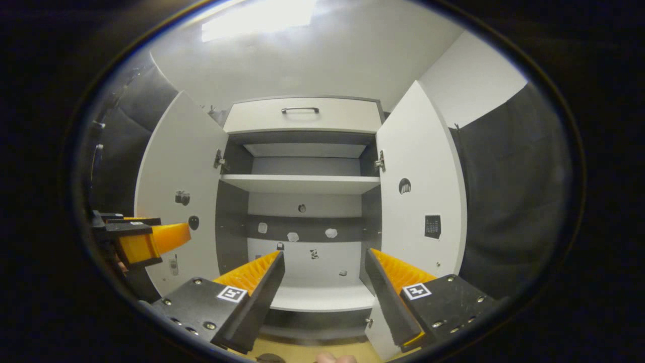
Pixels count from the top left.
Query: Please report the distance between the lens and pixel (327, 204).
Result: 27.1 inches.
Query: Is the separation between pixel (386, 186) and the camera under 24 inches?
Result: Yep.
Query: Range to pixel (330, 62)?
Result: 50.9 inches.
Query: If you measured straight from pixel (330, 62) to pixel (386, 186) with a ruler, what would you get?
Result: 69.8 inches.
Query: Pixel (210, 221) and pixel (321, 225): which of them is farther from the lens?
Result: Pixel (321, 225).
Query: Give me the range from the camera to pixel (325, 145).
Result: 22.5 inches.
